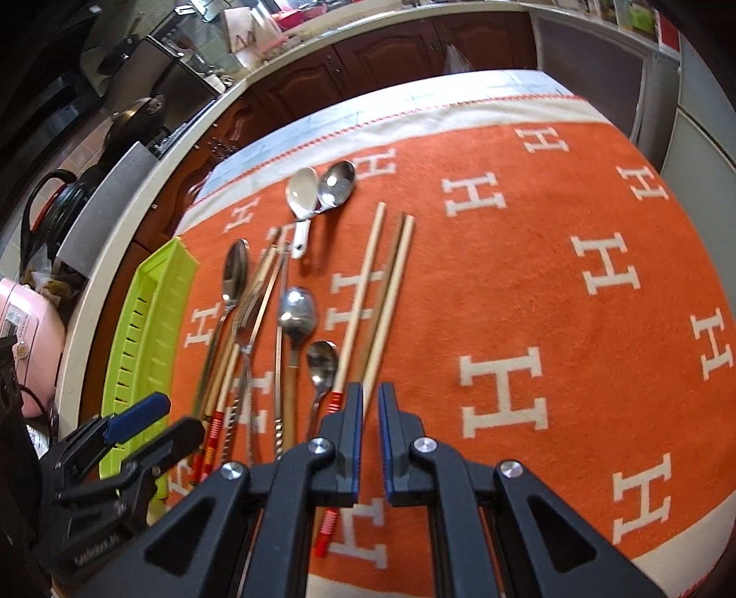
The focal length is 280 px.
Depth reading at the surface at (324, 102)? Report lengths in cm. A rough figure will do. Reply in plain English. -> Roughly 84 cm from the viewpoint.
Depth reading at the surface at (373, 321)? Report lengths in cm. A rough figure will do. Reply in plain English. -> Roughly 17 cm from the viewpoint.
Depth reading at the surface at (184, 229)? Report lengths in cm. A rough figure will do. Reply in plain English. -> Roughly 38 cm from the viewpoint.
